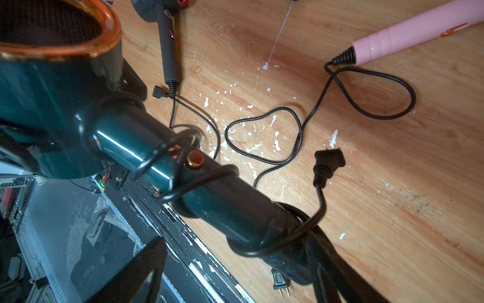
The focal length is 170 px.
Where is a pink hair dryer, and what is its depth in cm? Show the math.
Pixel: (375, 46)
Edge pixels: (403, 21), (413, 45)
Apparent size = √((413 − 403)² + (45 − 21)²) = 26 px
Physical size ≈ 3.3 cm
Depth = focal length × physical size ÷ apparent size = 170 × 3.3 ÷ 26 = 21.6 cm
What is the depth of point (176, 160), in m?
0.091
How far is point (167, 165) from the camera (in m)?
0.090
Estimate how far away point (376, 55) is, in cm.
24.1
